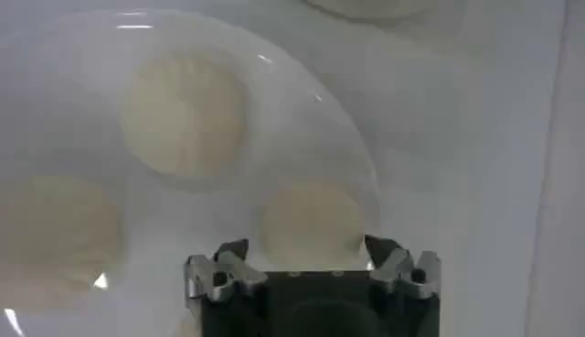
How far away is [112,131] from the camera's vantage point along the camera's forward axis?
19.6 centimetres

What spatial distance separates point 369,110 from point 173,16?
16.8 centimetres

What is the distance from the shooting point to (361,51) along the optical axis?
26.2cm

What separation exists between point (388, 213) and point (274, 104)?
0.456ft

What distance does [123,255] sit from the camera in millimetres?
199

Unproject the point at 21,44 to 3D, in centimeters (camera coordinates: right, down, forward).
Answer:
(-15.6, -7.3, 16.9)

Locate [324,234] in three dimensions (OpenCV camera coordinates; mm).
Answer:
(23, 48, 231)

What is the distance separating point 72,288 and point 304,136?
18.6 centimetres

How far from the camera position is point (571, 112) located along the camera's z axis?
1.116 ft

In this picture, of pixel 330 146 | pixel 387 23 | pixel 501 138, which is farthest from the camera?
pixel 501 138

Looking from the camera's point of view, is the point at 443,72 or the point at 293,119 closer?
the point at 293,119

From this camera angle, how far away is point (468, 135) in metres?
0.30

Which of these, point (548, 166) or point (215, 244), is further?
point (548, 166)

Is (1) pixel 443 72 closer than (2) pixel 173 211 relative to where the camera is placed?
No

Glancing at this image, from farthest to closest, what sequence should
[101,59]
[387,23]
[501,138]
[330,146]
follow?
[501,138] > [387,23] > [330,146] > [101,59]

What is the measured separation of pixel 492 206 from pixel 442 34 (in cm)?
18.1

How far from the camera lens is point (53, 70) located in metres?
0.18

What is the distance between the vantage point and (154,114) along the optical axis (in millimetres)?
203

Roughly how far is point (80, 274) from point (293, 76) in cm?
19.5

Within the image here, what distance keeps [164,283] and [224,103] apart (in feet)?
0.44

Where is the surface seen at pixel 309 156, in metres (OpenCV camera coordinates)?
(0.011, -0.013, 0.232)

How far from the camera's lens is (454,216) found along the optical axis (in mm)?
291

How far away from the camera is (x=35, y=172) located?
0.598 ft
